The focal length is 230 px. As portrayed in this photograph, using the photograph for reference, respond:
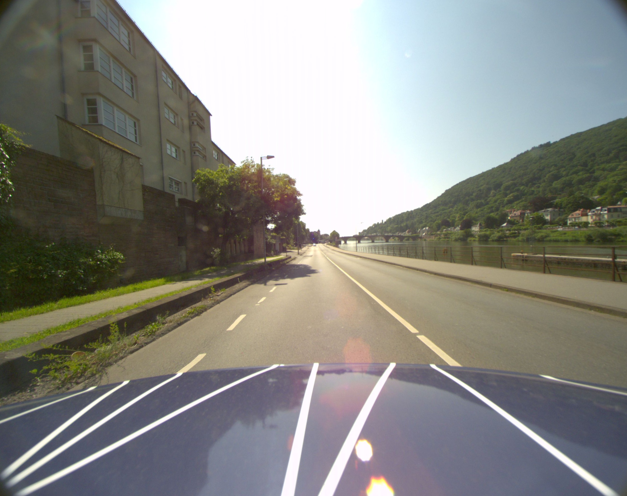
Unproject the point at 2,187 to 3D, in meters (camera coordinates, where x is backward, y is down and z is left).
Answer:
(-6.05, -1.58, 8.09)

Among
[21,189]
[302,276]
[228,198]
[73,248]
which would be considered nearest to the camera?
[21,189]

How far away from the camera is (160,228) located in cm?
1254

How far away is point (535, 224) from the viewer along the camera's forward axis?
159 ft

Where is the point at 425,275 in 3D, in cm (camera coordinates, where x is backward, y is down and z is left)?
(-1212, 149, -606)

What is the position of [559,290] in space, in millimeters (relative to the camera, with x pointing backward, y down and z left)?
(-6713, 1268, -7421)

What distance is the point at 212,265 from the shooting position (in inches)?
691

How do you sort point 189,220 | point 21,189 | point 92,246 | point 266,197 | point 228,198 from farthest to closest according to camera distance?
1. point 266,197
2. point 228,198
3. point 189,220
4. point 92,246
5. point 21,189

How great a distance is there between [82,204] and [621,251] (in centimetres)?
1738

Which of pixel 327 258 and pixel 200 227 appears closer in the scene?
pixel 200 227

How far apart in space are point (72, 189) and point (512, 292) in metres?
15.1

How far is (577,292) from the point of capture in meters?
6.30

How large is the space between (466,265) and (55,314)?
17.2 m

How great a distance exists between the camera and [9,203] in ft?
20.7

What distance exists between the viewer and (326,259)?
90.5 feet

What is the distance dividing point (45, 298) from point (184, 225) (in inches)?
319

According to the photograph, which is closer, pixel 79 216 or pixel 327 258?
pixel 79 216

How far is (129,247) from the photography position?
10422mm

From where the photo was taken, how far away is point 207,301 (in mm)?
7166

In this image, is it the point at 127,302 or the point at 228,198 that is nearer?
the point at 127,302

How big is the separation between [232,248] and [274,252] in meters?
18.6

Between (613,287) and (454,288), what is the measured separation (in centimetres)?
401

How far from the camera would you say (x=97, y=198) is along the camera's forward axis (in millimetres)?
8828
